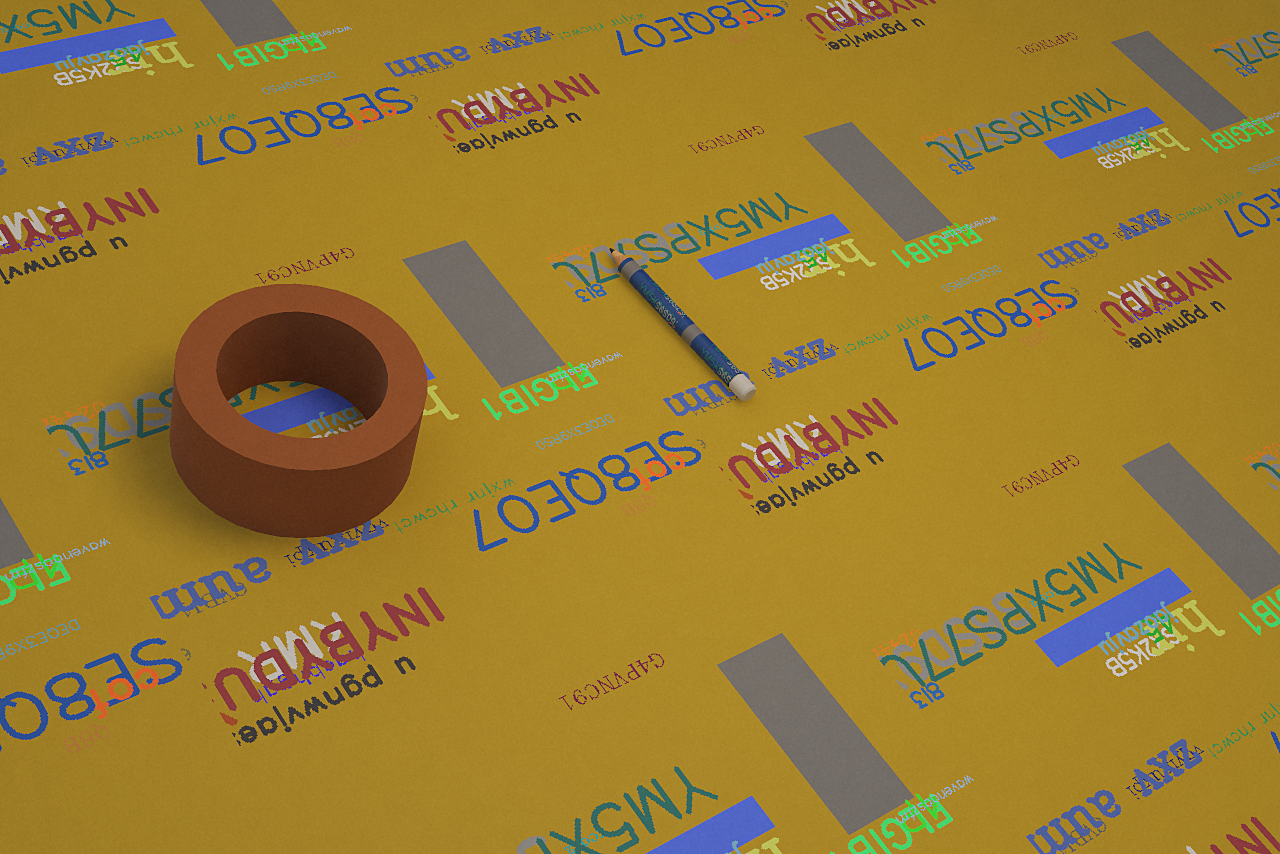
Prompt: In terms of depth, which comes first from the camera: pixel (864, 395) or pixel (286, 443)? Return JSON.
Response: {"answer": "pixel (286, 443)"}

Prompt: Is the camera closer to pixel (367, 496) than to the pen @ (684, 327)? Return JSON.
Response: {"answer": true}

Prompt: Which object, pixel (1094, 237) or pixel (370, 373), has more distance to the camera? Return JSON.
Response: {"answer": "pixel (1094, 237)"}

Prompt: Range to pixel (712, 351)? Report lengths in cm. Return JSON.
Response: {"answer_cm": 95.0}

